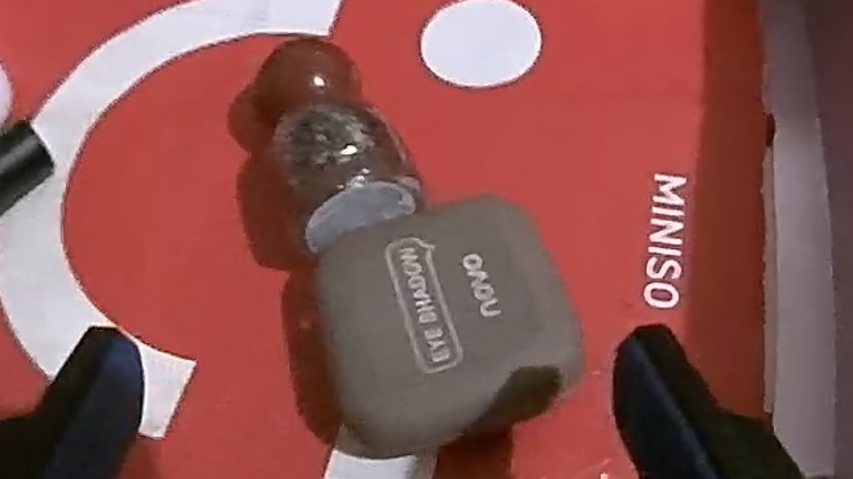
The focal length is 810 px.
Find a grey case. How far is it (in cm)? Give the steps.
Pixel: (449, 329)
Opposite edges: (328, 357), (565, 292)
Size in the image = √((565 − 328)² + (357 − 292)²) = 246 px
Actual size ≈ 4.7 cm
Distance from the camera = focal length × actual size ÷ size in the image = 810 × 4.7 ÷ 246 = 15.5 cm
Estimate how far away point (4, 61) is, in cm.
23.7
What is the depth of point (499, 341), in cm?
14.4
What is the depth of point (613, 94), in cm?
20.1
